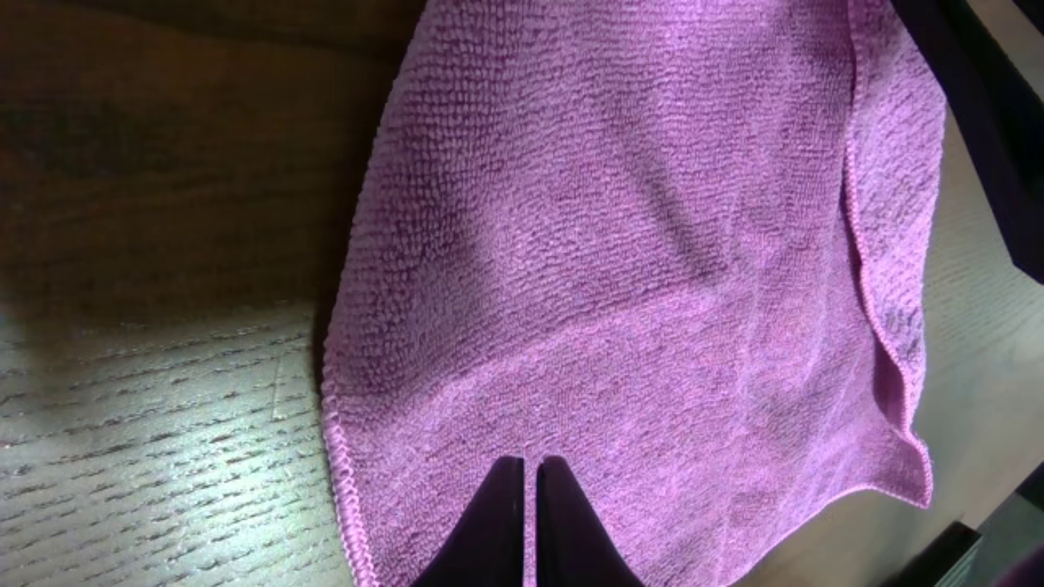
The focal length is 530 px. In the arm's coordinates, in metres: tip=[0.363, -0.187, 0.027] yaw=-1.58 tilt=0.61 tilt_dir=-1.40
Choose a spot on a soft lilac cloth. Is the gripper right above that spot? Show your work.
Soft lilac cloth: at (628, 302)
Spot straight below the gripper: (441, 401)
Offset right in the picture ≈ 0.056 m
Offset up in the picture ≈ 0.013 m
Picture right, in the arm's axes = (cos(yaw), sin(yaw)) = (cos(-1.58), sin(-1.58)) = (-0.009, -1.000)
Picture up, in the arm's axes = (-sin(yaw), cos(yaw)) = (1.000, -0.009)
Move = offset right · picture right + offset up · picture up = 0.056 · (-0.009, -1.000) + 0.013 · (1.000, -0.009) = (0.012, -0.056) m
Target = tip + move = (0.363, -0.187) + (0.012, -0.056) = (0.375, -0.243) m
Distance to move = √(0.012² + (-0.056)²) = 0.057 m
Lined up (within 0.02 m)? 0.057 ≥ 0.02, so no
